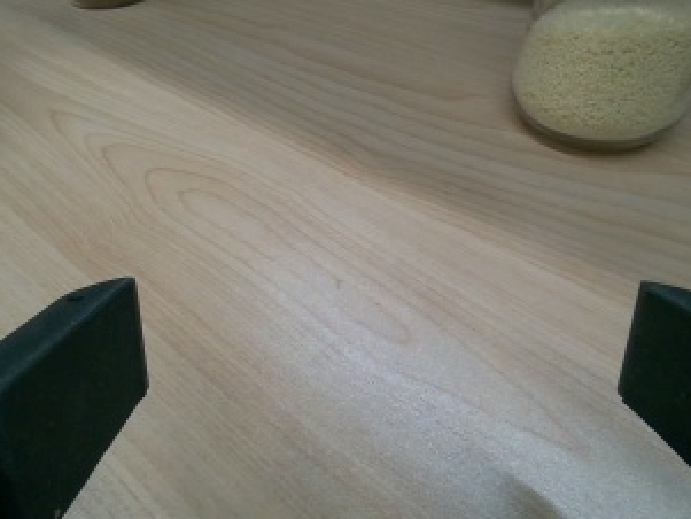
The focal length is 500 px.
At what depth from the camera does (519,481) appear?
0.516 ft

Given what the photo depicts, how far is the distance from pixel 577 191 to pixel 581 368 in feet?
0.372

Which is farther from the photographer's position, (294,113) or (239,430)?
(294,113)

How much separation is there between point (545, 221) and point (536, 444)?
0.389 feet

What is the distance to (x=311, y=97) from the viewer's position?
0.335m

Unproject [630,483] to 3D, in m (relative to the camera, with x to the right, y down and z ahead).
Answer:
(0.088, 0.069, 0.155)

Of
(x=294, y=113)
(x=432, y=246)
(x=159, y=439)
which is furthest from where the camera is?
(x=294, y=113)

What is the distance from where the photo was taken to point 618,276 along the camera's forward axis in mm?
219

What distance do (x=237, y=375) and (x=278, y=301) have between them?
3.7 cm

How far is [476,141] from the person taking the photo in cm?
29.8

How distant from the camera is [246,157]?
28.4cm

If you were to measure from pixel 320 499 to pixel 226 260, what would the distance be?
113mm

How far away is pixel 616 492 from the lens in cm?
15.4

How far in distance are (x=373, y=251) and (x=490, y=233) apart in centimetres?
5.8

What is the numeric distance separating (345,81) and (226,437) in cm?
26.5

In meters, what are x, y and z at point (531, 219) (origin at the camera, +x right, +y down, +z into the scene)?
(0.091, -0.020, 0.247)

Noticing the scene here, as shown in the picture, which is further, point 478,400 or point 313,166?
point 313,166

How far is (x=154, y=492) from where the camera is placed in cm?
15.4

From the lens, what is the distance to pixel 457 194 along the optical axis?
0.262m

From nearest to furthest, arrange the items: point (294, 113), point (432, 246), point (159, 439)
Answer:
point (159, 439), point (432, 246), point (294, 113)

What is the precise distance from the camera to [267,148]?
11.45 inches

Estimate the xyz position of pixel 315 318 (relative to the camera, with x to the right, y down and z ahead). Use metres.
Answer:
(-0.012, 0.024, 0.203)
